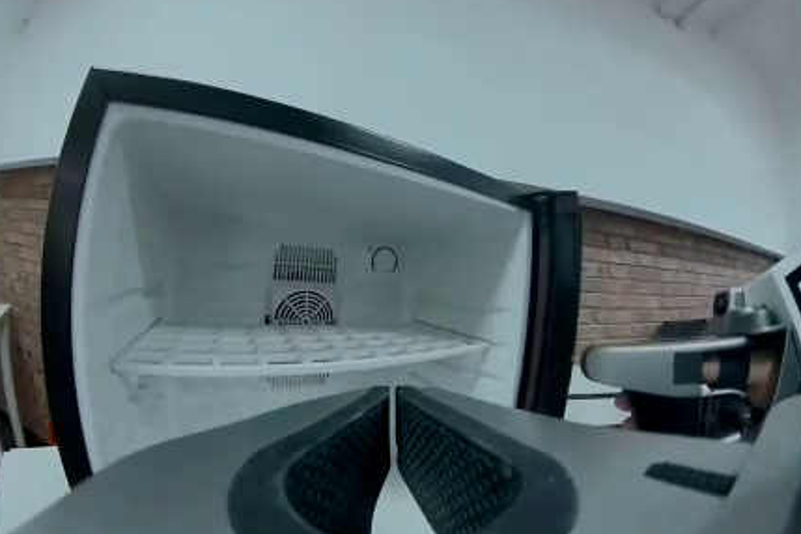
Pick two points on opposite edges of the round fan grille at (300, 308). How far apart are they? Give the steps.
Actual size ≈ 7.0 cm
Edges: (279, 308), (331, 308)
Apparent size = 331 - 279 = 52 px
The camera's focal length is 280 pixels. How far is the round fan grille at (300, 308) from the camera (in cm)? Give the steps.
Distance = focal length × actual size / apparent size = 280 × 7.0 / 52 = 37.7 cm
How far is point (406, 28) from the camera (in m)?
0.792
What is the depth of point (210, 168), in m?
0.183
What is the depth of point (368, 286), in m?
0.425
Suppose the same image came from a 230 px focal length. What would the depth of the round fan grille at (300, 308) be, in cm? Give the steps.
Distance = focal length × actual size / apparent size = 230 × 7.0 / 52 = 31.0 cm
